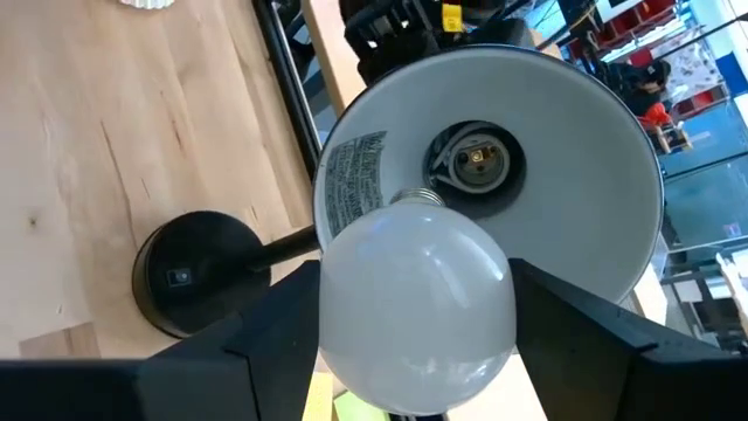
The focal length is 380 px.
Is `depth(the lightbulb at column 415, row 311) - depth(the socket at column 477, row 160)` positive or negative?
[1] positive
[2] negative
2
Reading the image line by line, starting at the top like a page of text, which of the socket at column 477, row 160 or the lightbulb at column 415, row 311 comes earlier?
[1] the lightbulb
[2] the socket
2
Suppose the gripper picks items starting from the bottom of the frame and working up. Which of the socket at column 477, row 160 or the lightbulb at column 415, row 311 does it pick second?
[1] the lightbulb
[2] the socket
2
